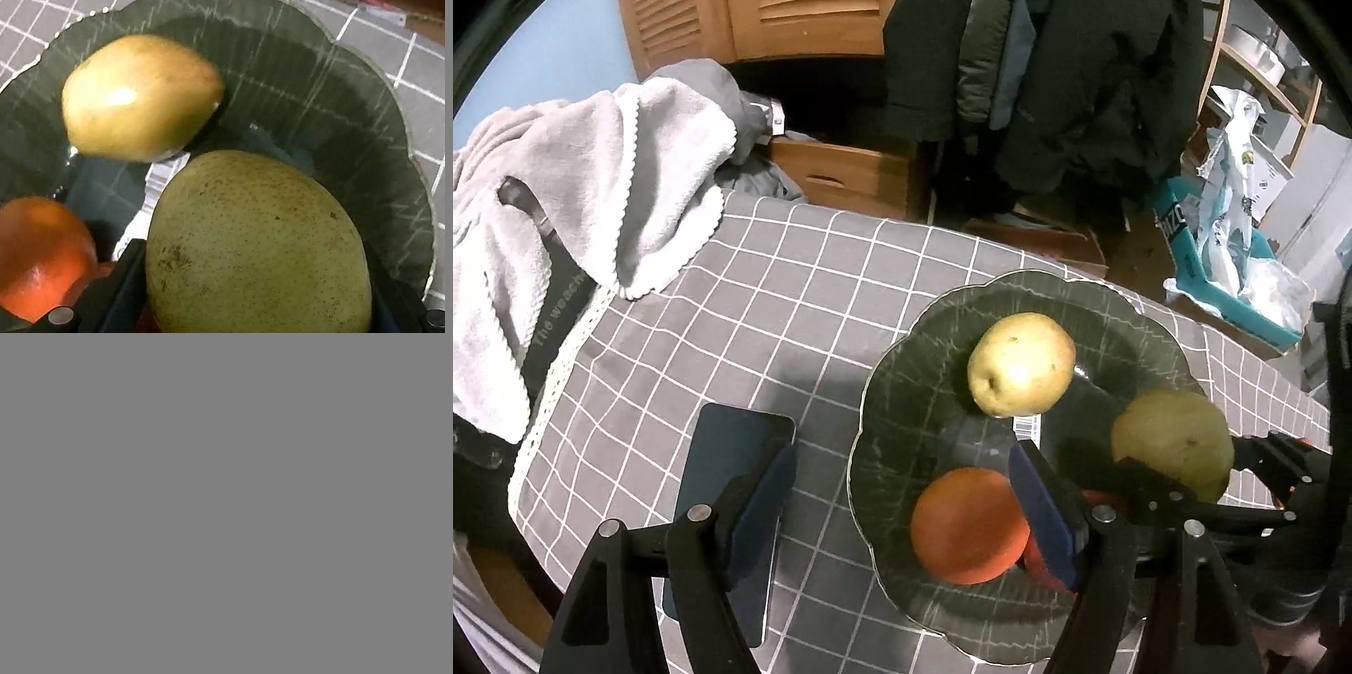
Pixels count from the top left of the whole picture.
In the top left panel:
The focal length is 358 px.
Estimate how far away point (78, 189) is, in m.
0.203
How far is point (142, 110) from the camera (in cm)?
15.1
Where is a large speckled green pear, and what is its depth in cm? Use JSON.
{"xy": [258, 274], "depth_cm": 7.7}
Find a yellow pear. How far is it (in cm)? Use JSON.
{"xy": [140, 98], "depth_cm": 15.0}
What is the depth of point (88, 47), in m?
0.198
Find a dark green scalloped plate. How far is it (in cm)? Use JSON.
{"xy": [322, 61], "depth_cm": 16.3}
